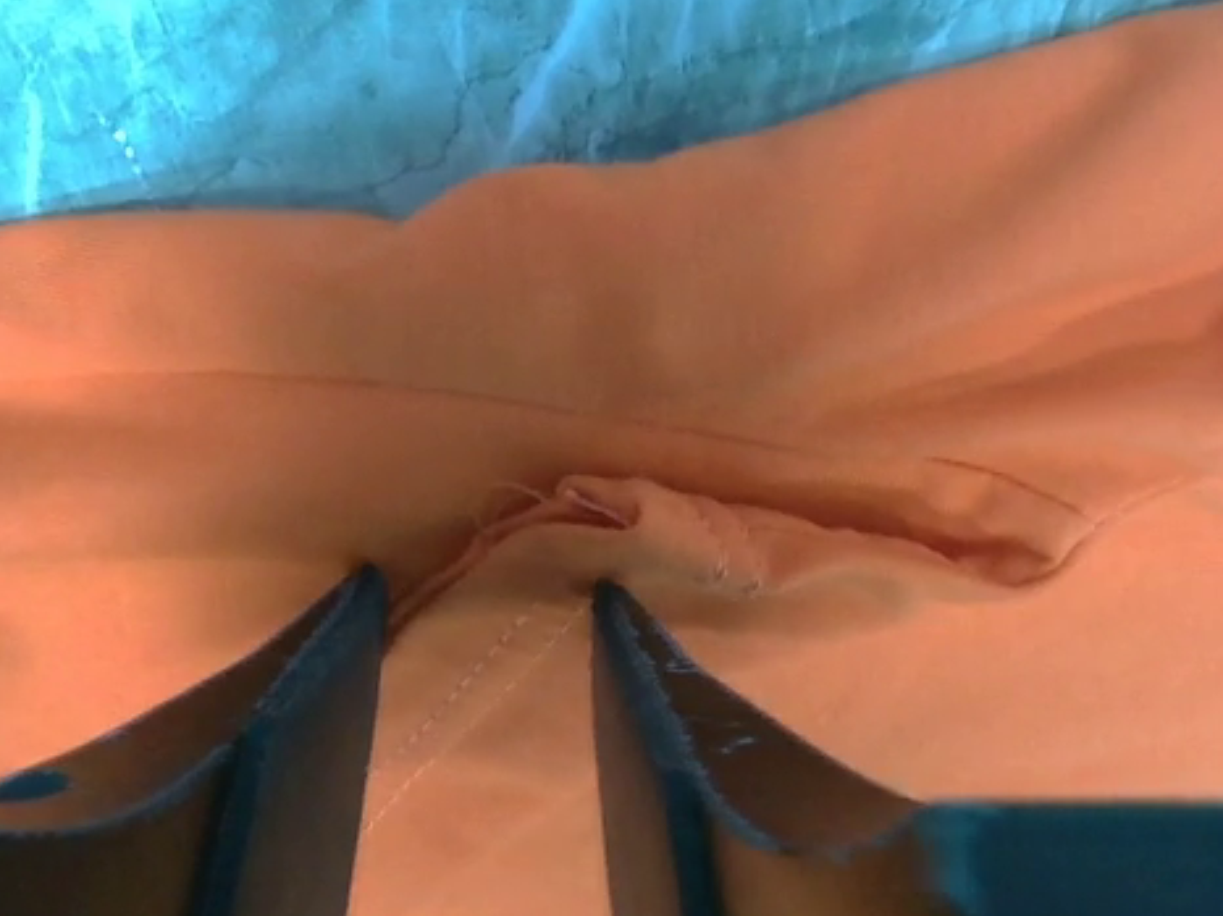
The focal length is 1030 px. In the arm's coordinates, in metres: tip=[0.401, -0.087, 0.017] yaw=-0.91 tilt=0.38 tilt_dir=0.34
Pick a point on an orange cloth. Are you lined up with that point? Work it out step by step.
Orange cloth: pixel (946, 392)
Going straight down, the gripper lands at: (485, 600)
Error right in the image ≈ 0.064 m
Error up in the image ≈ 0.030 m
Image right, in the arm's axes = (cos(yaw), sin(yaw)) = (cos(-0.91), sin(-0.91)) = (0.614, -0.790)
Image up, in the arm's axes = (-sin(yaw), cos(yaw)) = (0.790, 0.614)
Move = error right × image right + error up × image up = 0.064 × (0.614, -0.790) + 0.030 × (0.790, 0.614) = (0.063, -0.032) m
Goal = tip + move = (0.401, -0.087) + (0.063, -0.032) = (0.464, -0.119) m
Length of the move = √(0.063² + (-0.032)²) = 0.071 m
Lined up (within 0.02 m)? 0.071 ≥ 0.02, so no
